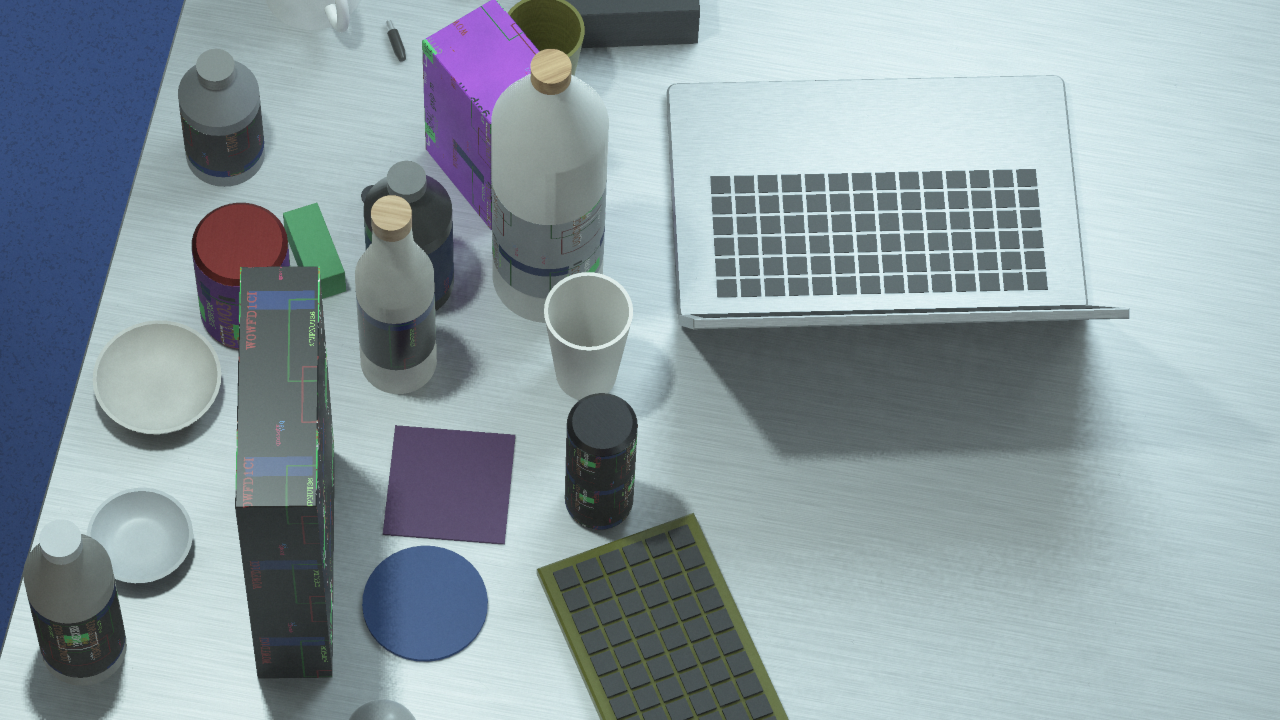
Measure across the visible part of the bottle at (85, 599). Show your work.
Physical span: about 6.4 cm
Opposite edges: (31, 610), (117, 593)
Span in pixels = sqrt((117 - 31)^2 + (610 - 593)^2) = 88 px
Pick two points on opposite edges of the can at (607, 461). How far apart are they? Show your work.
Physical span: about 5.2 cm
Opposite edges: (566, 460), (635, 462)
Span in pixels = sqrt((635 - 566)^2 + (462 - 460)^2) = 69 px
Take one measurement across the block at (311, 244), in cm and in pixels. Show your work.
Physical span: about 7.5 cm
Opposite edges: (297, 208), (331, 295)
Span in pixels = sqrt((331 - 297)^2 + (295 - 208)^2) = 93 px
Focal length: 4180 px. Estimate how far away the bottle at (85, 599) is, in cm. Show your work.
Distance from the camera = focal length * physical span / span in pixels = 4180 * 6.4 / 88 = 304.0 cm
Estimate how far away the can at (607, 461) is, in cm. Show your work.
Distance from the camera = focal length * physical span / span in pixels = 4180 * 5.2 / 69 = 315.0 cm
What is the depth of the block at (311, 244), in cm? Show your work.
Distance from the camera = focal length * physical span / span in pixels = 4180 * 7.5 / 93 = 337.1 cm
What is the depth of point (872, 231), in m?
3.34
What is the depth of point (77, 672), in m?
3.12
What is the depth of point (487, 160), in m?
3.25
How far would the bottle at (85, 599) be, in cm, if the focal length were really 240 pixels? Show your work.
Distance from the camera = focal length * physical span / span in pixels = 240 * 6.4 / 88 = 17.5 cm
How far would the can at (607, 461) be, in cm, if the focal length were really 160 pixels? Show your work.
Distance from the camera = focal length * physical span / span in pixels = 160 * 5.2 / 69 = 12.1 cm
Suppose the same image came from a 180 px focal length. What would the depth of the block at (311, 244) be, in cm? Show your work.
Distance from the camera = focal length * physical span / span in pixels = 180 * 7.5 / 93 = 14.5 cm
